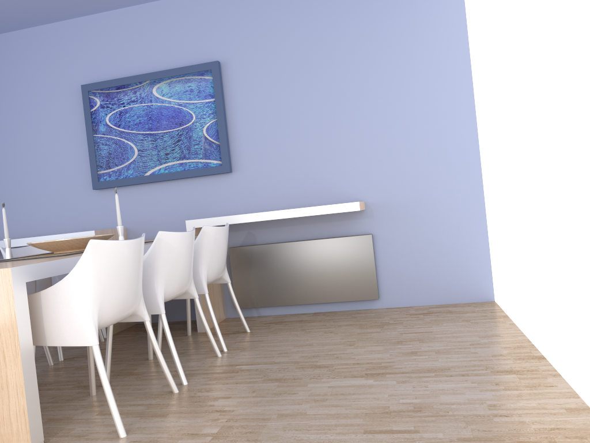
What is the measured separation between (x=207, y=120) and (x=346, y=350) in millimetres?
2227

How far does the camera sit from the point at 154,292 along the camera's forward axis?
265 cm

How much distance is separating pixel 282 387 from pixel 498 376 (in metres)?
0.97

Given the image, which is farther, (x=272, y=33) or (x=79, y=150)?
(x=79, y=150)

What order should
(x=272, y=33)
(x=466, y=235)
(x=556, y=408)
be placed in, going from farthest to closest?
(x=272, y=33) > (x=466, y=235) > (x=556, y=408)

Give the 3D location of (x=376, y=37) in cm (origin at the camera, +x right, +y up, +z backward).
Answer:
(62, 141, -391)

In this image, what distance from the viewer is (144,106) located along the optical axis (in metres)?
4.27

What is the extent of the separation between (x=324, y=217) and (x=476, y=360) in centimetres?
183

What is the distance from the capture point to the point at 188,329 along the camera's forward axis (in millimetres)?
3737

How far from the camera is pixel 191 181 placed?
4.28m

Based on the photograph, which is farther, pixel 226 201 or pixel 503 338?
pixel 226 201

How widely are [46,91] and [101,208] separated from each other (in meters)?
1.16

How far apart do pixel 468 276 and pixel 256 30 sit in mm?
2541

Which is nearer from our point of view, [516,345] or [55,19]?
[516,345]

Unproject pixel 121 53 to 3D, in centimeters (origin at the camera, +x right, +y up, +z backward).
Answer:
(-149, 144, -437)

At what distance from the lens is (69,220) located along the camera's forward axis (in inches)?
179

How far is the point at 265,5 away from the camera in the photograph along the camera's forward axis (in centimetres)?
409

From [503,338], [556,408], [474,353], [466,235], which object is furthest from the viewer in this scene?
[466,235]

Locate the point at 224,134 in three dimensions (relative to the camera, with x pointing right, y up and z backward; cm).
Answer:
(-57, 70, -413)

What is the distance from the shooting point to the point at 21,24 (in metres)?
4.46

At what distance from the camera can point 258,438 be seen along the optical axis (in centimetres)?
188

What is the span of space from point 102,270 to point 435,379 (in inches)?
60.1

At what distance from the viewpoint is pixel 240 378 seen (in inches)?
103
